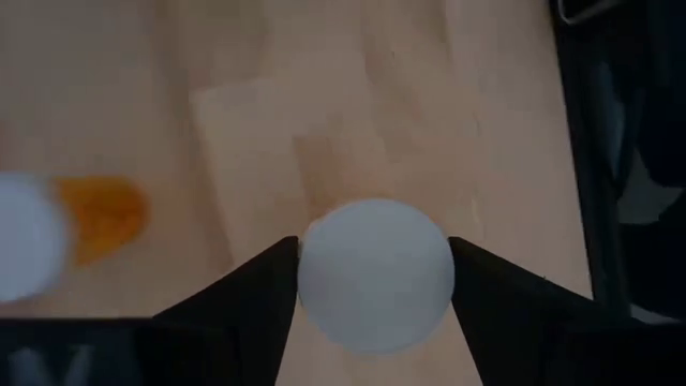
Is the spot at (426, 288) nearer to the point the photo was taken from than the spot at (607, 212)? yes
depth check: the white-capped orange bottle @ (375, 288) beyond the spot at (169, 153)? no
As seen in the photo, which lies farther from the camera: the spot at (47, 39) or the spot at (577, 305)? spot at (47, 39)
